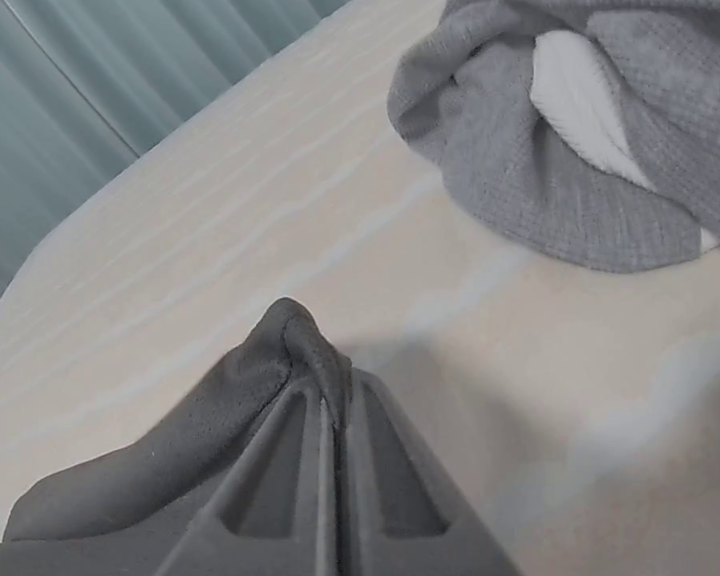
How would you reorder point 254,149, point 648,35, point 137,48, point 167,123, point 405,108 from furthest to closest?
point 167,123 > point 137,48 > point 254,149 > point 405,108 > point 648,35

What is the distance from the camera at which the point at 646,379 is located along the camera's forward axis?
0.359 ft

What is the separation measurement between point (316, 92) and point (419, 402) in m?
0.41

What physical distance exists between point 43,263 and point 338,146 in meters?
0.88

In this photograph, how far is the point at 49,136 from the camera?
1183 mm

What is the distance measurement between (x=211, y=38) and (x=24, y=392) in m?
1.13

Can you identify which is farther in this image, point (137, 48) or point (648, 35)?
point (137, 48)

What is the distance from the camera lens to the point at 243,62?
1128 millimetres

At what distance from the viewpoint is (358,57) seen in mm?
449

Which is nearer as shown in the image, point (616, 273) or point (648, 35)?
point (648, 35)

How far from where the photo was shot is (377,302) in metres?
0.19

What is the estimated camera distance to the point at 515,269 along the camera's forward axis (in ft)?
0.52

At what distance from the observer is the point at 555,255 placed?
0.14m

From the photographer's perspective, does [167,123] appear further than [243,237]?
Yes

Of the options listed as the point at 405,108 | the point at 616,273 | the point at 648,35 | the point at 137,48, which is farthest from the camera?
the point at 137,48

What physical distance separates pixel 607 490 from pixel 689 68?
117mm

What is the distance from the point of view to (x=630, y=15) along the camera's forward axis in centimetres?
10.3

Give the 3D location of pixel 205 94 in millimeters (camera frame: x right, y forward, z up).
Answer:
(-502, 1175, 604)

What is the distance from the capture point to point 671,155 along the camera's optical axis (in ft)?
0.34

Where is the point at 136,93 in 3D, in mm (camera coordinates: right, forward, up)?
(-743, 1137, 604)

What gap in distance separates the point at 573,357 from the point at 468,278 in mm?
55

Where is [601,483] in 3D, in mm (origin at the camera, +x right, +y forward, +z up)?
(63, 102, -54)

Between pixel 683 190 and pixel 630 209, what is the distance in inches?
0.87
